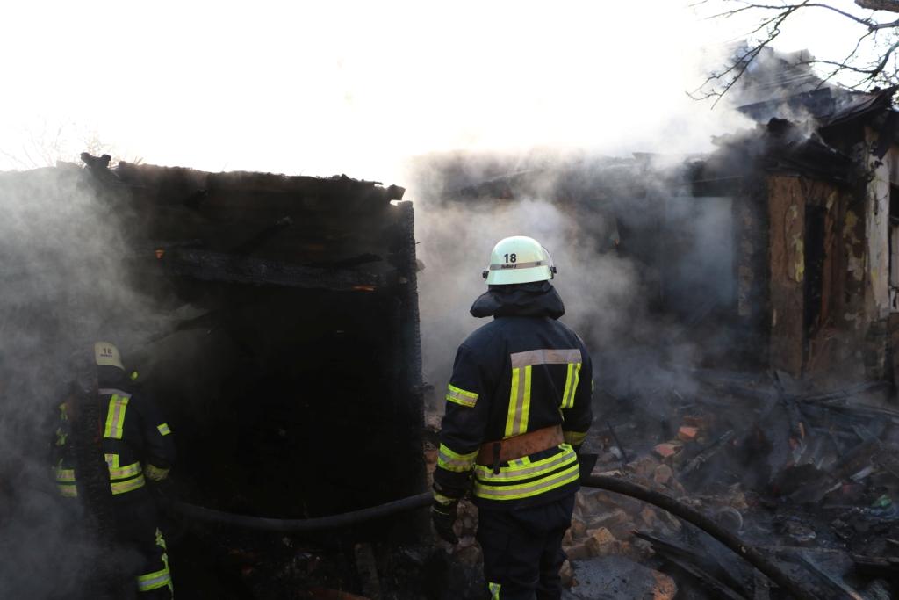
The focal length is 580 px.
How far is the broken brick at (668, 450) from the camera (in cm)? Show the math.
Edges: (653, 451), (681, 446)
True size ≈ 33.1 cm
Size in pixels = √((681 - 653)² + (451 - 446)²) = 28 px
Depth = focal length · true size / size in pixels = 580 · 33.1 / 28 = 685.6 cm
